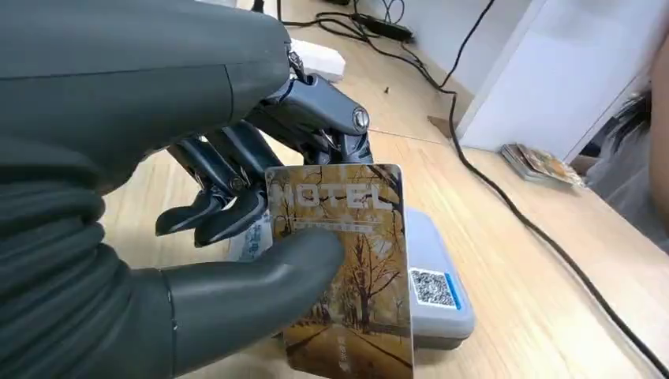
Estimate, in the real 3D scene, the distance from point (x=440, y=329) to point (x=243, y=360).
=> 0.086m
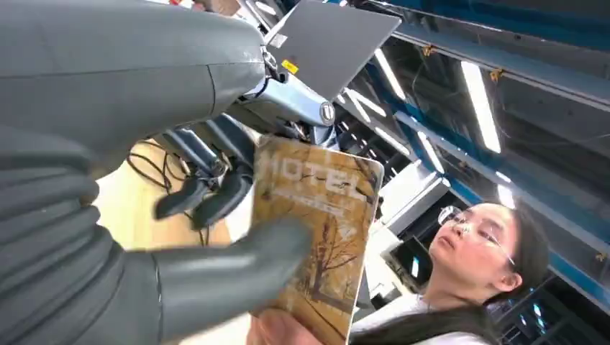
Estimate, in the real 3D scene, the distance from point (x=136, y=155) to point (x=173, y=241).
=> 0.230m
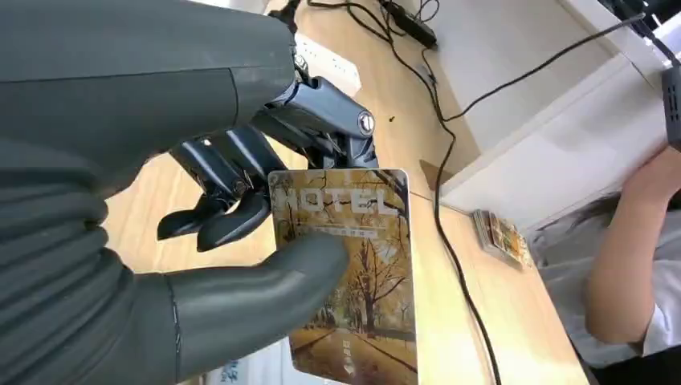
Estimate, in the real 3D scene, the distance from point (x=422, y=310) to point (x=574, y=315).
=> 0.360m
